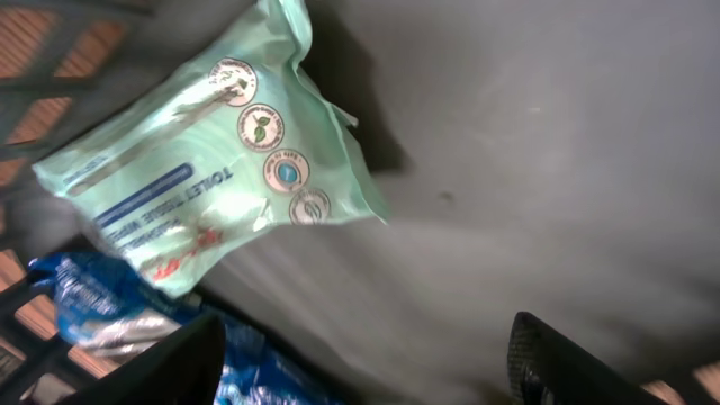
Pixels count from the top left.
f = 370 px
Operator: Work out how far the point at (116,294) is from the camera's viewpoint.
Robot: approximately 150 millimeters
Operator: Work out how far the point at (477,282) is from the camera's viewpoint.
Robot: approximately 161 millimeters
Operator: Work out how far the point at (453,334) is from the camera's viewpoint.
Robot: approximately 176 millimeters
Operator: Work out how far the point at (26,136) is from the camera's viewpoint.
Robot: approximately 128 millimeters
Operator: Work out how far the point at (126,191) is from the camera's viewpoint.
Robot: approximately 125 millimeters
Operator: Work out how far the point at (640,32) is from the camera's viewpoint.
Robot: approximately 113 millimeters
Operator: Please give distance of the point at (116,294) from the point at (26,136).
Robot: approximately 67 millimeters
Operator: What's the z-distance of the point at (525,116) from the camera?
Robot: approximately 128 millimeters
